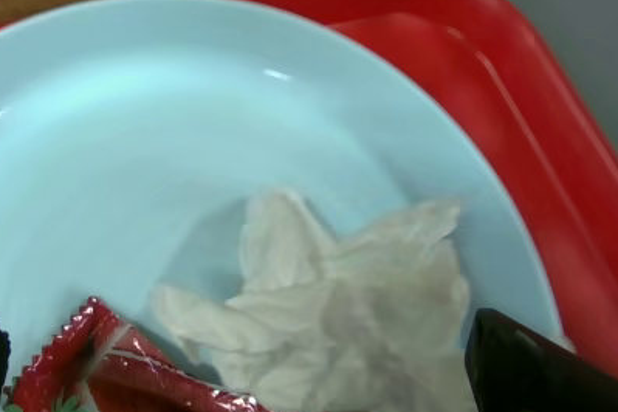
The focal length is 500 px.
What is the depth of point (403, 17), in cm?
19.4
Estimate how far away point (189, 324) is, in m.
0.116
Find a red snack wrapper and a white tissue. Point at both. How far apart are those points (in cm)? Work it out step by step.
Red snack wrapper: pixel (101, 386), depth ≈ 10.9 cm
White tissue: pixel (332, 339), depth ≈ 11.5 cm
Difference in the image plane ≈ 5.2 cm
Depth difference = 11.5 - 10.9 = 0.6 cm
Straight-line distance = √(difference in the image plane² + depth difference²) = √(5.2² + 0.6²) = 5.2 cm
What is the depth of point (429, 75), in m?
0.187
